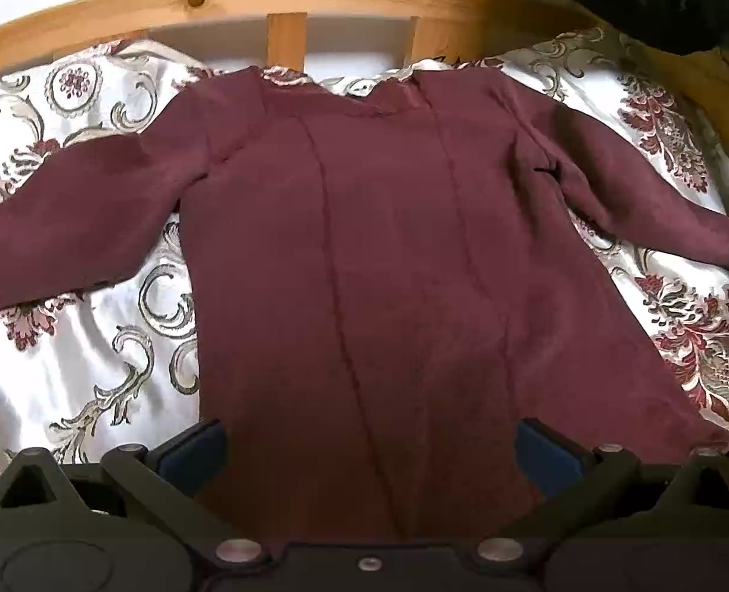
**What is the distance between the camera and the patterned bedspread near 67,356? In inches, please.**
9.6

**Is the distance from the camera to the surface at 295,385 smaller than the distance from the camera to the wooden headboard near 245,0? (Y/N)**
Y

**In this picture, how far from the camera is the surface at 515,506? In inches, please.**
8.3

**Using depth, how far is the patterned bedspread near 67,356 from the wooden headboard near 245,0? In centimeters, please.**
41.6

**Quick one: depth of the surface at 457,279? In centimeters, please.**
31.9

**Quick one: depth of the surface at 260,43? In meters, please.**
0.468

